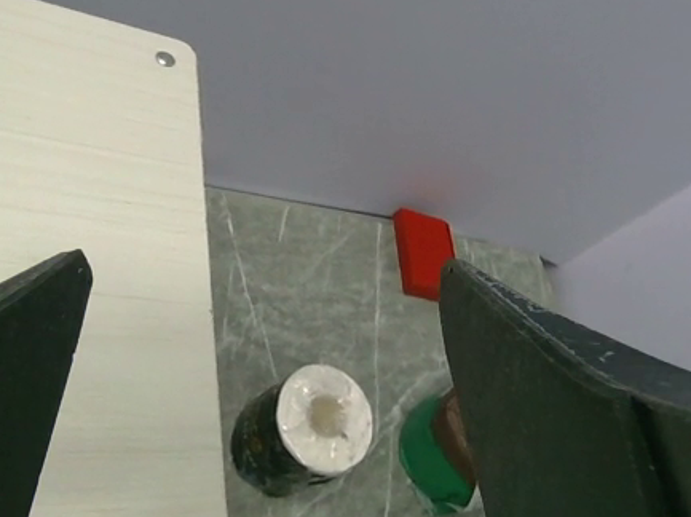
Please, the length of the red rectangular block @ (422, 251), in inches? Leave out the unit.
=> 5.1
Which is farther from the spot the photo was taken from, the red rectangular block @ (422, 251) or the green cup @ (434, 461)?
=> red rectangular block
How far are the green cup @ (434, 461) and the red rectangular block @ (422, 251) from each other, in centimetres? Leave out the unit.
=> 30.3
